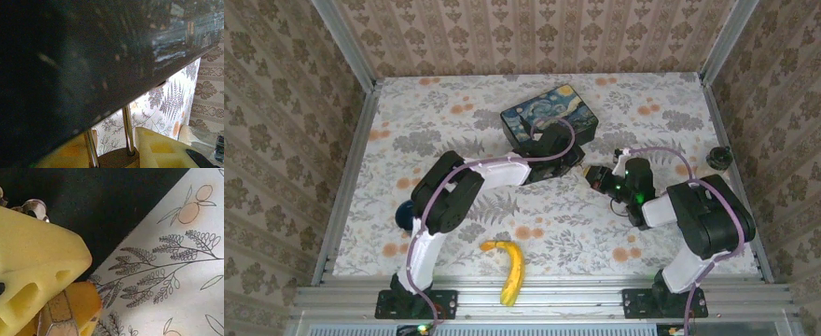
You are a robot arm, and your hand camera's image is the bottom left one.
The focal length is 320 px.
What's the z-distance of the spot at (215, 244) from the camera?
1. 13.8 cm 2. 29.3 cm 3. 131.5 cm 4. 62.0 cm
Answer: 1
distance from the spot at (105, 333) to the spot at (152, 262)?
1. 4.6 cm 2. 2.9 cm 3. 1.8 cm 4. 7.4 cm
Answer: 1
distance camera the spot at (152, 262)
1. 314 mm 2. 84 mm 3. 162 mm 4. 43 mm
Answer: 3
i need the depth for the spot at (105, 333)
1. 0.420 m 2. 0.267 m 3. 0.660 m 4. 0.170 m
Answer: 4
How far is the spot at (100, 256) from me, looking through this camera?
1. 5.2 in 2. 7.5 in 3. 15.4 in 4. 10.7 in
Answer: 2
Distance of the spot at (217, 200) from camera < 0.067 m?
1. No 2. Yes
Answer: 1
